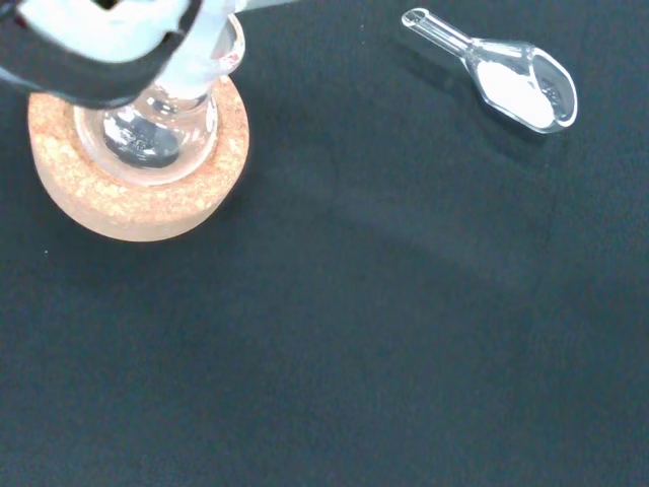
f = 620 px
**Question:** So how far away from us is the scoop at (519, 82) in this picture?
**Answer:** Roughly 0.329 meters from the viewpoint.

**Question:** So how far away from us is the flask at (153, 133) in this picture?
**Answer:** Roughly 0.219 meters from the viewpoint.

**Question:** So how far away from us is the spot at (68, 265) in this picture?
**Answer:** Roughly 0.237 meters from the viewpoint.

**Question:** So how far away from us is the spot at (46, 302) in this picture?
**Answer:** Roughly 0.231 meters from the viewpoint.

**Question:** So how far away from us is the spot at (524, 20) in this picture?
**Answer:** Roughly 0.355 meters from the viewpoint.

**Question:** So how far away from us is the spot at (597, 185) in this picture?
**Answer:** Roughly 0.348 meters from the viewpoint.

